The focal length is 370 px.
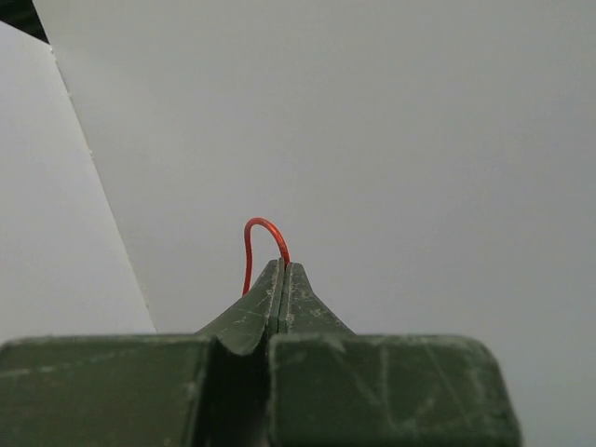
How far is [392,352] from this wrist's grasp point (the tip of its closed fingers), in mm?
117

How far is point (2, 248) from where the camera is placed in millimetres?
299

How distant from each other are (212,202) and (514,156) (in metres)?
0.388

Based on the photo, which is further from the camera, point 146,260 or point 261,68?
point 146,260

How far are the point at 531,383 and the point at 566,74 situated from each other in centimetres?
41.0

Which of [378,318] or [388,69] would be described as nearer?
[388,69]

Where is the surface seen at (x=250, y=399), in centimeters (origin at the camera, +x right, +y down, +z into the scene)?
(-0.8, 2.7, 5.7)

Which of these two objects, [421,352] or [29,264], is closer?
[421,352]

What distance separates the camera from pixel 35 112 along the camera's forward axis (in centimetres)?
38.4

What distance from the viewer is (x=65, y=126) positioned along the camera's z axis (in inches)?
16.83

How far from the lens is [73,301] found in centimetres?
35.9

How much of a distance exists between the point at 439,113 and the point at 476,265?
205mm

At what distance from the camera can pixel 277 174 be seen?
18.29 inches

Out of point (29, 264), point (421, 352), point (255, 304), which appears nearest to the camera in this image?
point (421, 352)

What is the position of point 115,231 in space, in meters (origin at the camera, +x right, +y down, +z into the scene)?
(-0.240, 0.003, 0.471)

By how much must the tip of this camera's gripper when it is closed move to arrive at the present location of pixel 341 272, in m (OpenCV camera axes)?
(0.060, 0.042, 0.338)

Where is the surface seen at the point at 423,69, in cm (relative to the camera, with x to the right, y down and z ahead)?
(14.9, -19.4, 44.1)

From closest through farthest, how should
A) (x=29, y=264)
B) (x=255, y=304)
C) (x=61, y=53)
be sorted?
(x=255, y=304), (x=29, y=264), (x=61, y=53)

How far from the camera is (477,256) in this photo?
479 millimetres

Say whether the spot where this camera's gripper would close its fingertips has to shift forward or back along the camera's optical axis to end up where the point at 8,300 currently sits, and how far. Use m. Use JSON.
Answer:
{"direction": "forward", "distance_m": 0.141}

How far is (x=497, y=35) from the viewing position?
17.07 inches

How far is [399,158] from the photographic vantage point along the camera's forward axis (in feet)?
1.508

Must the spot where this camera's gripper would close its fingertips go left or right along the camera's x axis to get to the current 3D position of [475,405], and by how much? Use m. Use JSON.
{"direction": "right", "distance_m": 0.021}

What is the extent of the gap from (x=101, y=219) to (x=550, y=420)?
2.201ft

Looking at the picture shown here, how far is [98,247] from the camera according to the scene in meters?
0.425

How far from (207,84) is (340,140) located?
0.178 meters

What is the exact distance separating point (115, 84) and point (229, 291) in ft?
0.985
